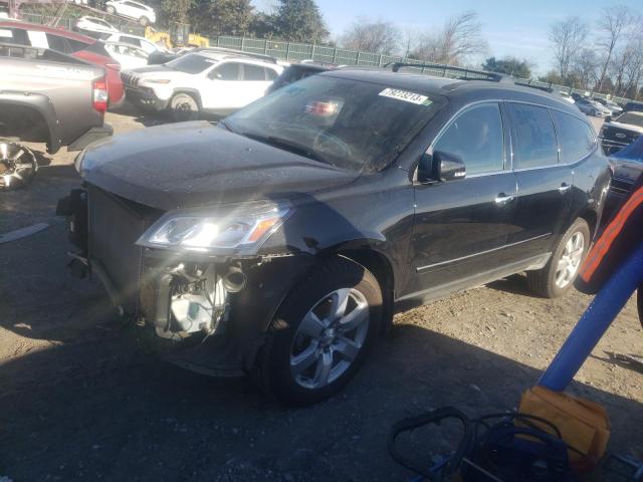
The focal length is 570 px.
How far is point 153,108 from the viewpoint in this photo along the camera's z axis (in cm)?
1248

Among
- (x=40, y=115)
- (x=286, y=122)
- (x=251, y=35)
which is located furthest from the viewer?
(x=251, y=35)

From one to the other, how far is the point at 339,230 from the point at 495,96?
6.27 ft

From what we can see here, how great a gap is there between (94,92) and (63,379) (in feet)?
14.9

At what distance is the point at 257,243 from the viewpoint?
8.82ft

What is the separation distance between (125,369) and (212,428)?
29.4 inches

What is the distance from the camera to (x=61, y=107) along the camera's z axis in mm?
6434

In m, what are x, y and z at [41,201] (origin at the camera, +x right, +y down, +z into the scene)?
(-3.07, -0.44, 6.24)

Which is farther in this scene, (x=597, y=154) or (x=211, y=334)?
(x=597, y=154)

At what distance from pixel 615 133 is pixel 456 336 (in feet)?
42.4

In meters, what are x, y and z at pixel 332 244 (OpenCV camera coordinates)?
(0.05, 0.02, 2.91)

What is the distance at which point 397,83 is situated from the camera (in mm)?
4039

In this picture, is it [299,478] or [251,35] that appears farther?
[251,35]

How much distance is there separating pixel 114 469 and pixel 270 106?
2756mm

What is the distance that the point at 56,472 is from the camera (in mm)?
2514

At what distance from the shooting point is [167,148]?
337cm

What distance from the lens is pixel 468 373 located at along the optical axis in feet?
12.5

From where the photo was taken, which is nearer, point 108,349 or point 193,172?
point 193,172

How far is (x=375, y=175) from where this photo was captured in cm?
331

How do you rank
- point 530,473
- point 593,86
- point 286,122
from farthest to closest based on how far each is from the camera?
point 593,86 > point 286,122 > point 530,473

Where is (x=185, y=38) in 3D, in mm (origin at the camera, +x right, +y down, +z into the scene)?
(-9319, -13858, 38906)

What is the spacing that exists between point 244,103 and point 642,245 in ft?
40.0

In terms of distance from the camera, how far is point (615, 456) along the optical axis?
2.68 meters
